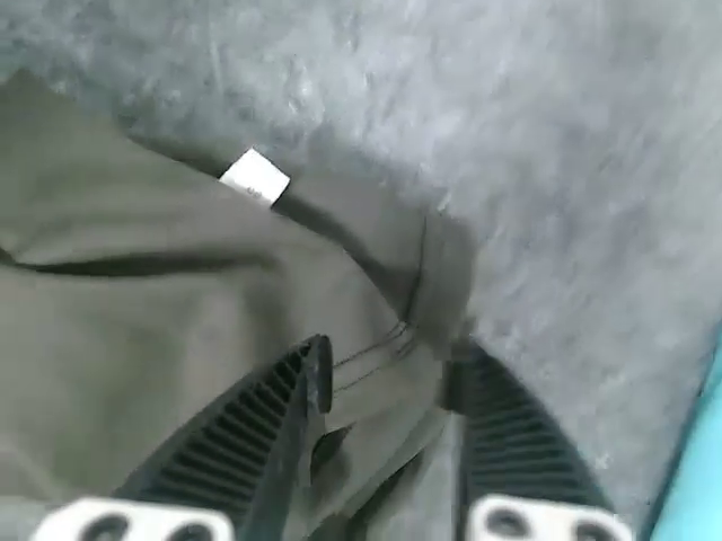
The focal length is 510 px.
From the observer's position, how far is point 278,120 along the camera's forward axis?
0.592ft

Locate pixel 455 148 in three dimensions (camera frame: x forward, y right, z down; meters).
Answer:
(0.191, 0.031, -0.046)

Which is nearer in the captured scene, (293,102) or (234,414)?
(234,414)

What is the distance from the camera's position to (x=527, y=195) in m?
0.20

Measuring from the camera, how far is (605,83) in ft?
0.63

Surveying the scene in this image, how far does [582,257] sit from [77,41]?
0.20 meters

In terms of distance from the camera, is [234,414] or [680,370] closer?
[234,414]

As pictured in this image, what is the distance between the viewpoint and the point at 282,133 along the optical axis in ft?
0.60

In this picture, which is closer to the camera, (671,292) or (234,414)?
(234,414)

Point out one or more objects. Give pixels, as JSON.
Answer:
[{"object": "small white tag", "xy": [254, 178]}]

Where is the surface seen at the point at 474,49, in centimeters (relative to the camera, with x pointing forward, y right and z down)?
(18.4, 3.7, -8.0)

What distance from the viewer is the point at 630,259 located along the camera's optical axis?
0.21 m

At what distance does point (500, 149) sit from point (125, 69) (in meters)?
0.14

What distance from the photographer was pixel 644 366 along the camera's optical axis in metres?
0.22

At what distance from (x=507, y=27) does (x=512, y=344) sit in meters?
0.12

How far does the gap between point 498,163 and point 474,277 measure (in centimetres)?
4.5

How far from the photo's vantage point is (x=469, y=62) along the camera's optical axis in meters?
0.18

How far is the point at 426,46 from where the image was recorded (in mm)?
182
